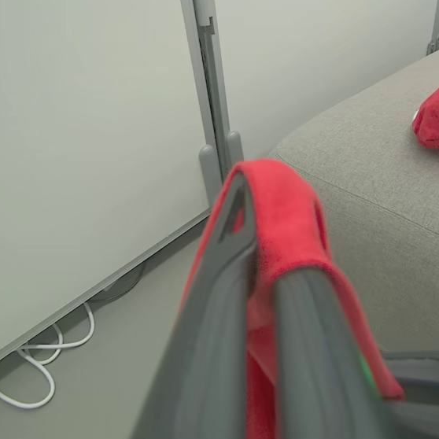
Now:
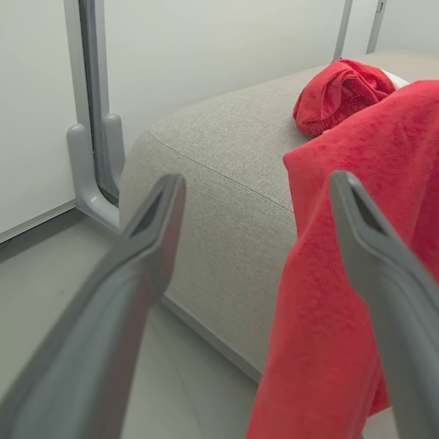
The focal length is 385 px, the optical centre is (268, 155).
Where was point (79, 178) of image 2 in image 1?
[211, 191]
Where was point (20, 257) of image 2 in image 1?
[171, 261]
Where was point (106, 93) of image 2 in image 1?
[226, 114]
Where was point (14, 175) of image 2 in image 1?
[162, 195]
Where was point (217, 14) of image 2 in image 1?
[314, 22]
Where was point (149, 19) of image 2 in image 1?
[256, 41]
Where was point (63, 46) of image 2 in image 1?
[190, 81]
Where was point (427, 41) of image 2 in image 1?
out of view
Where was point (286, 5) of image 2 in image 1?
out of view
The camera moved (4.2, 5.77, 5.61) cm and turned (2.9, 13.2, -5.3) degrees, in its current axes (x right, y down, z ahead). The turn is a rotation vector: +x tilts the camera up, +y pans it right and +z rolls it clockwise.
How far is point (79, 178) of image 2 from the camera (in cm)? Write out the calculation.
Same point in image 1: (211, 191)
Lens distortion: small
Corrected for the turn = (211, 191) rotated by (-2.9, -13.2, 5.3) degrees = (111, 204)
Parallax in x = 111 − 79 = 32 px
Pixels from centre = 111 − 268 = -157 px
Depth = (focal length × move right − pixels from centre × move ahead) / parallax = (385 × 4.2 − (-157) × 5.61) / 32 = (1617 − (-880.77)) / 32 = 2497.77 / 32 = 78.1 cm
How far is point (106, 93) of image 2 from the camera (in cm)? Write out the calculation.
Same point in image 1: (226, 114)
Lens distortion: small
Corrected for the turn = (226, 114) rotated by (-2.9, -13.2, 5.3) degrees = (136, 124)
Parallax in y = 124 − 93 = 31 px
Pixels from centre = 124 − 155 = -31 px
Depth = (focal length × move down − pixels from centre × move ahead) / parallax = (385 × 5.77 − (-31) × 5.61) / 31 = (2221.45 − (-173.91)) / 31 = 2395.36 / 31 = 77.3 cm
